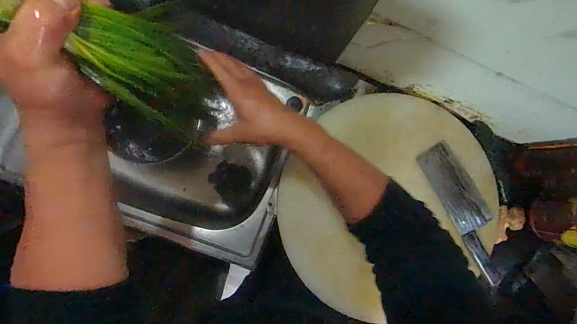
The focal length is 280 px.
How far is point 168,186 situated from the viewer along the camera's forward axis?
29.30 inches

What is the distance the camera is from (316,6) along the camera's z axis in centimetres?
55.1

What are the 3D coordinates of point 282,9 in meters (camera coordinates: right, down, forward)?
(-0.013, -0.317, 0.573)

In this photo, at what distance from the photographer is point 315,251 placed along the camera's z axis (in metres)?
0.528

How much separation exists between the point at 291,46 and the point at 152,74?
0.407 meters

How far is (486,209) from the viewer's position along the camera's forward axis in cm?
56.5

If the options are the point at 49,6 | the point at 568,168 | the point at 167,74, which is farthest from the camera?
the point at 568,168

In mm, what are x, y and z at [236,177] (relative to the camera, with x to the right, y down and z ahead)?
(-151, 46, 808)

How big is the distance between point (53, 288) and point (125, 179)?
18.84 inches

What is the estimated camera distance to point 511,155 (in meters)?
0.638

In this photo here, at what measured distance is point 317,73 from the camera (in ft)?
2.028

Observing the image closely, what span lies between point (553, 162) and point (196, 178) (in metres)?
0.824

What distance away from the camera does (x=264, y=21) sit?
59.3 cm

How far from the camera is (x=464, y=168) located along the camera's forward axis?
0.569m

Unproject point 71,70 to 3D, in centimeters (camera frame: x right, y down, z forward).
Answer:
(-17.2, -7.2, 21.8)

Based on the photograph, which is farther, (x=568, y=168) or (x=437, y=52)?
(x=568, y=168)

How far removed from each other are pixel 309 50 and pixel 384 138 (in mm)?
251

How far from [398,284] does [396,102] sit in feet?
1.174

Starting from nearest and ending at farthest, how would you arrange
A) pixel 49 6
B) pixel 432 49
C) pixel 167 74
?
pixel 49 6 < pixel 167 74 < pixel 432 49

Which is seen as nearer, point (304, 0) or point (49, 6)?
point (49, 6)

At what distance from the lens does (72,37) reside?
0.207m

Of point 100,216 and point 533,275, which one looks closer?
point 100,216

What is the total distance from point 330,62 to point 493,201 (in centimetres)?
44.6
